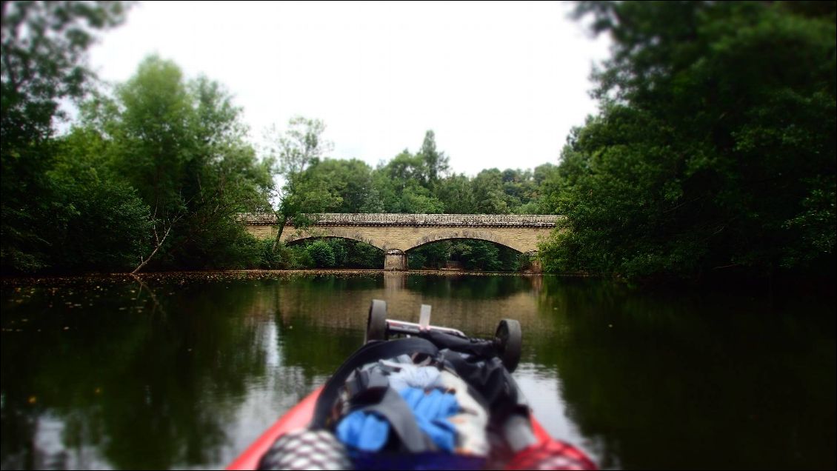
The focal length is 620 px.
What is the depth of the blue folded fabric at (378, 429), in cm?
199.2
